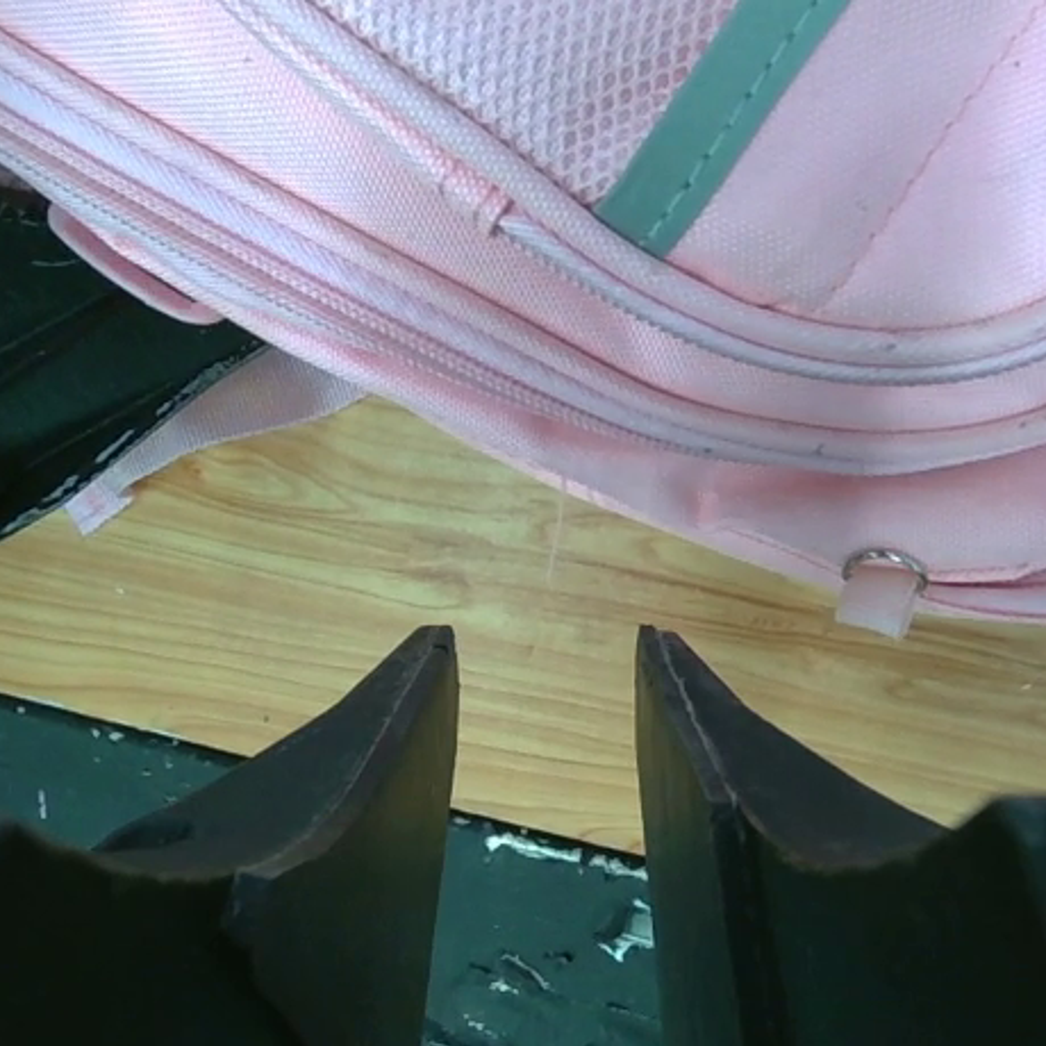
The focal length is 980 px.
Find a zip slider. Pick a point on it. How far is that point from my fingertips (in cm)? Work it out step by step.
Where the fingertips would meet: pixel (505, 658), depth ≈ 14.9 cm
Zip slider: pixel (885, 578), depth ≈ 15.4 cm
Ahead = object depth - fingertip depth = 15.4 - 14.9 = 0.5 cm
Right of the fingertips ≈ 6.0 cm
Down from the fingertips ≈ -1.2 cm
Total distance = √(ahead² + right² + down²) = √(0.5² + 6.0² + (-1.2)²) = 6.1 cm
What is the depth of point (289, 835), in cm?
7.4
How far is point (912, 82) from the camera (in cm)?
9.7
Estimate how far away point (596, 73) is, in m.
0.102
